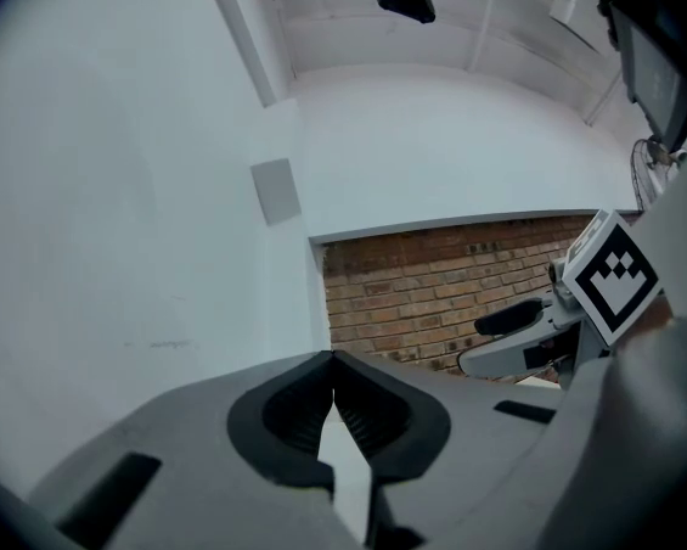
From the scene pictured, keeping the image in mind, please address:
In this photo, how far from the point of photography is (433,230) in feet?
2.759

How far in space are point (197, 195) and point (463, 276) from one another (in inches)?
40.05

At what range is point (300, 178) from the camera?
686mm

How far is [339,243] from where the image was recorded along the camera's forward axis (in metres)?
0.861

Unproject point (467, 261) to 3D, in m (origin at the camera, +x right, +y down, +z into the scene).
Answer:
(0.597, -0.060, 0.795)

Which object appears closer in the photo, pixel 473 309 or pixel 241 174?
pixel 241 174

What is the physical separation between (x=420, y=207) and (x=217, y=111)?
798 millimetres

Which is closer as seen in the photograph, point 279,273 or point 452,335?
point 279,273

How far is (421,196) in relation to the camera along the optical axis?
2.346 feet

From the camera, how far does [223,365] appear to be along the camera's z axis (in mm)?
338

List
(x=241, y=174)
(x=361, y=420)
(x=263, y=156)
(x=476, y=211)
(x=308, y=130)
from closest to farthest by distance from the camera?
(x=361, y=420)
(x=241, y=174)
(x=263, y=156)
(x=476, y=211)
(x=308, y=130)

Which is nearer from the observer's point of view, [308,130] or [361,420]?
[361,420]

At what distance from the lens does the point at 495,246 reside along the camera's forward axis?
2.619 feet

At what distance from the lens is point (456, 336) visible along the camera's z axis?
0.726 m

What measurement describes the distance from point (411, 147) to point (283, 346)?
104.7cm

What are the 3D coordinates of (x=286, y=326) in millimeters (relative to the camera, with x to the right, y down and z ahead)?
(-188, 174, 581)

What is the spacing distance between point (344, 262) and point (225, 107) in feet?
2.490

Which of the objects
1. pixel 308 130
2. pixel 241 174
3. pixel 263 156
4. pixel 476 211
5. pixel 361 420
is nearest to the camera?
pixel 361 420

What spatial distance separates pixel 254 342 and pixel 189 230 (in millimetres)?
348

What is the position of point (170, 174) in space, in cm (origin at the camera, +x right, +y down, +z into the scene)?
(-32.5, -18.7, 23.2)

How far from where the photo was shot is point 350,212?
0.716 m

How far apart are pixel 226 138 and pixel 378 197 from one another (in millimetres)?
601

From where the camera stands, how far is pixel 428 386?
68 mm
